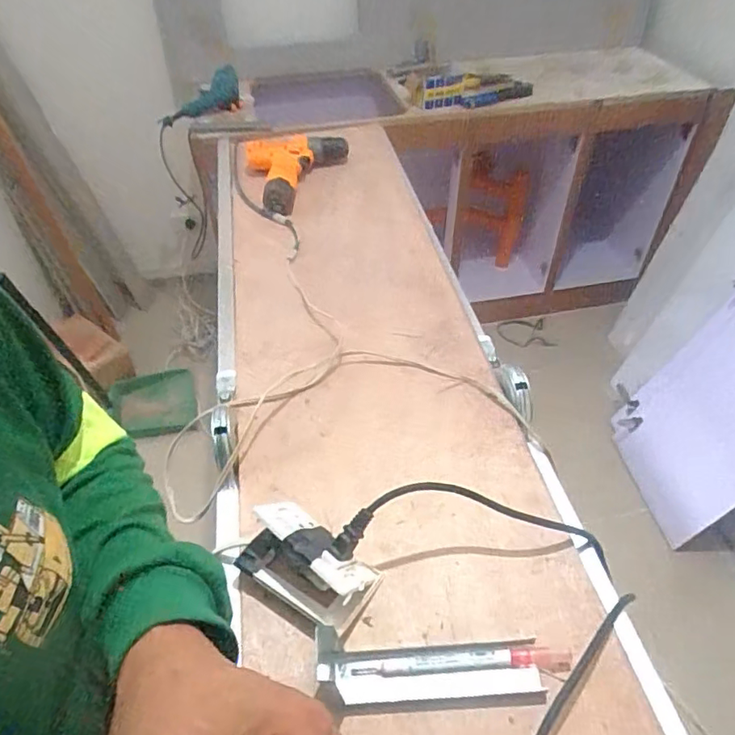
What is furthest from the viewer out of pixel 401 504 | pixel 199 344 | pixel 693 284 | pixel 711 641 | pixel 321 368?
pixel 199 344

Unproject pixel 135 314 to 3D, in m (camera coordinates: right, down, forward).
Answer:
(-0.902, -0.205, 2.132)

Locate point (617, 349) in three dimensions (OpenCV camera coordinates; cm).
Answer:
(86.1, -6.3, 189.0)

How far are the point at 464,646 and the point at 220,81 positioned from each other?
1676 millimetres

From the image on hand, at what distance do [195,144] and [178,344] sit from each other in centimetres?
80.6

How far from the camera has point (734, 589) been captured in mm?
1406

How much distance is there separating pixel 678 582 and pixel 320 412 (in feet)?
4.45

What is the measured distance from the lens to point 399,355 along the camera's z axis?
2.238ft

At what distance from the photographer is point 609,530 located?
1635mm

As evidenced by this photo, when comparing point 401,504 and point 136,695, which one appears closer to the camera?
point 136,695

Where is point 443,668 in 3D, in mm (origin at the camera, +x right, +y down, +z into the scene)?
(60, 236, 430)

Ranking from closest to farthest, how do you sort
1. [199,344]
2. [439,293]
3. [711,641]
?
[439,293]
[711,641]
[199,344]

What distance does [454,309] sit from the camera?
75.0 cm

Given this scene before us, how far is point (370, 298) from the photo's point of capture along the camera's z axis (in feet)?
2.50

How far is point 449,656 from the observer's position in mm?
436

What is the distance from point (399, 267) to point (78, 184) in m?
1.52

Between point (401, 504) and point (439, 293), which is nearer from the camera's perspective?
point (401, 504)

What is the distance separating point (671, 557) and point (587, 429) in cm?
43.3

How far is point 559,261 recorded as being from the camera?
81.74 inches

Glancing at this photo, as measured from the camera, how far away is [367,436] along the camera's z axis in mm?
606

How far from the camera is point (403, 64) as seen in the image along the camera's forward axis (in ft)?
5.23

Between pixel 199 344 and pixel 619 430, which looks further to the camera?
pixel 199 344

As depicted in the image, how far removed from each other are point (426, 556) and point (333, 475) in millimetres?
126
